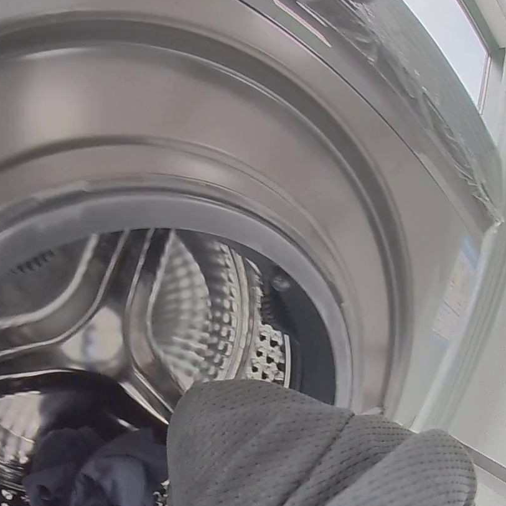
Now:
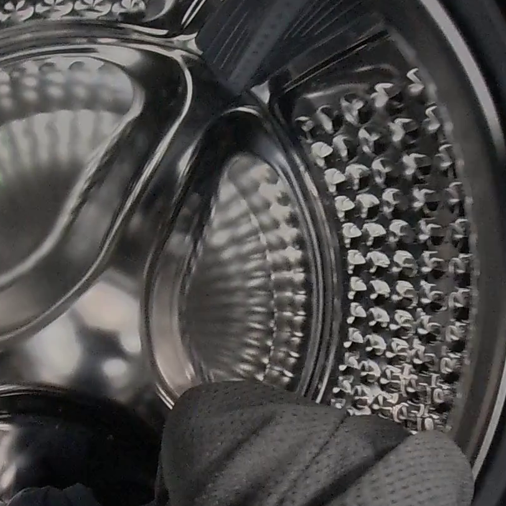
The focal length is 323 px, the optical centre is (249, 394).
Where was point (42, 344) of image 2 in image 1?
[65, 346]
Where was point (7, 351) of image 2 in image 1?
[43, 350]
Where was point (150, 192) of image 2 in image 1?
[126, 255]
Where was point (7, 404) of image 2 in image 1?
[44, 379]
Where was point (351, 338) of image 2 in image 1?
[258, 336]
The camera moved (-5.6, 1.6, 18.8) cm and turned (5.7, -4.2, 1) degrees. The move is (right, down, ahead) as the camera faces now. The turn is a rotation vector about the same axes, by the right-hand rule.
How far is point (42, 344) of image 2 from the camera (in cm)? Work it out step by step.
Same point in image 1: (65, 346)
Lens distortion: too large to triangulate
Estimated depth ≈ 20.5 cm
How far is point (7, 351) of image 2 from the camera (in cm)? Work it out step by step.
Same point in image 1: (43, 350)
Lens distortion: too large to triangulate
Estimated depth ≈ 19.5 cm
